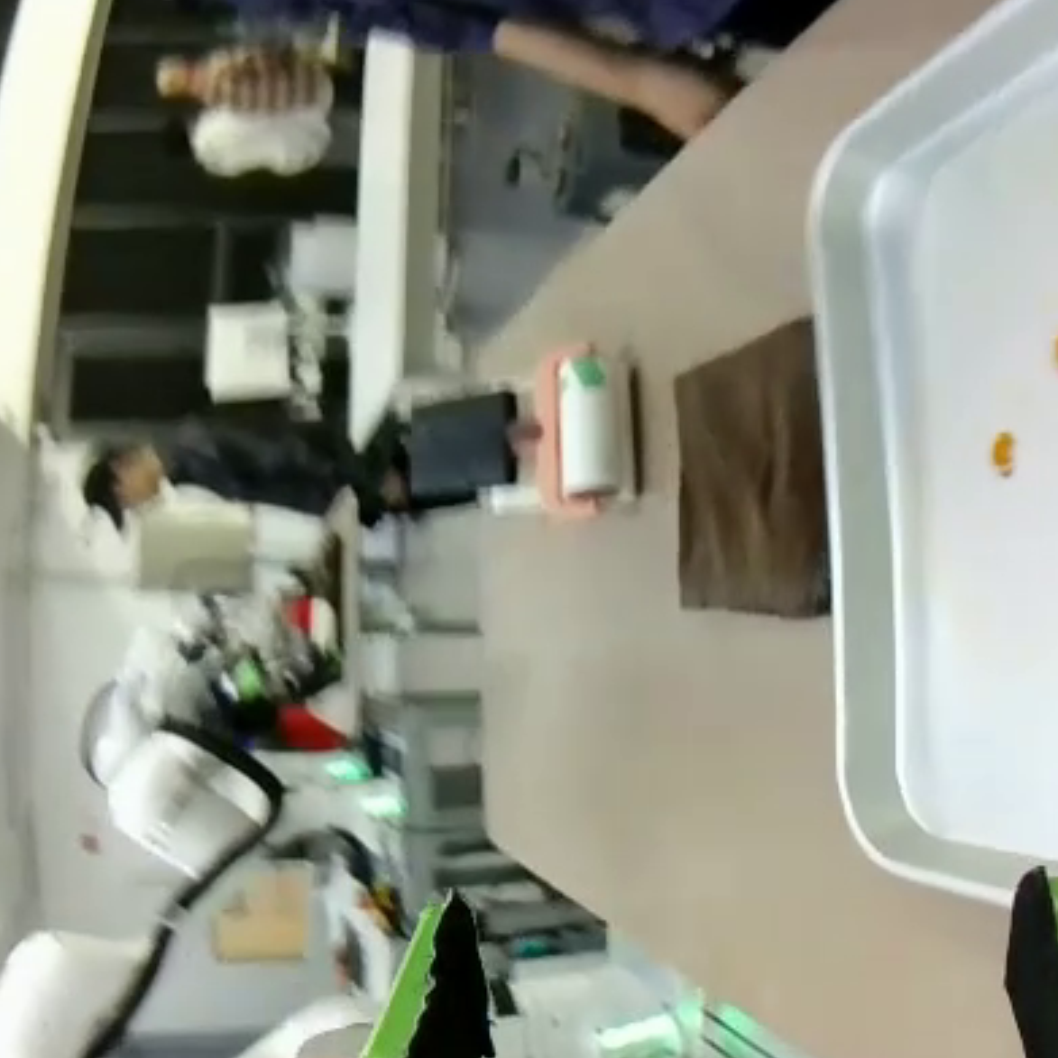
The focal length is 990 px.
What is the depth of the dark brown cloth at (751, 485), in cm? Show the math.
Actual span ≈ 15.9 cm
Endpoints: (747, 343), (755, 614)
Span in pixels = √((755 - 747)² + (614 - 343)²) = 271 px
Depth = focal length × actual span / span in pixels = 990 × 15.9 / 271 = 58.1 cm
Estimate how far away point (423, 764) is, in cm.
246.5
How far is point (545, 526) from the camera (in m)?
0.944
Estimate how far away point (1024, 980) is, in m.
0.109
